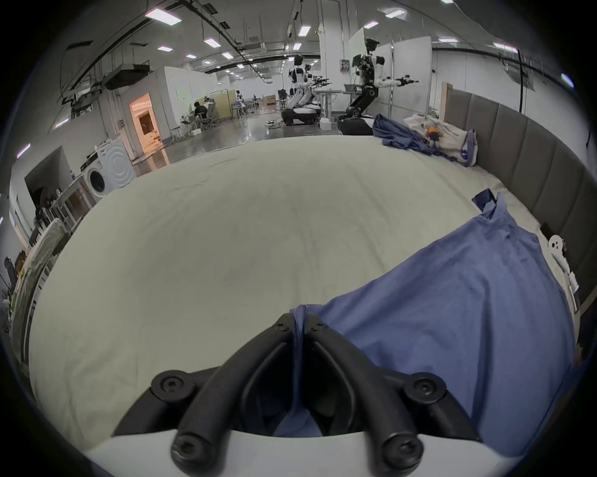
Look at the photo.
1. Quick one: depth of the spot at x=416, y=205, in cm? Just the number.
27.4
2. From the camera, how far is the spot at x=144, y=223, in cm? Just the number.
29.5
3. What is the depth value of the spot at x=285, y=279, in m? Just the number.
0.189
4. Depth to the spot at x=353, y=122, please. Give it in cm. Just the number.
183.6
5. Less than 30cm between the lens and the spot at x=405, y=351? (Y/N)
Y
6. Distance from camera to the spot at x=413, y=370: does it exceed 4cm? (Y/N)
Y
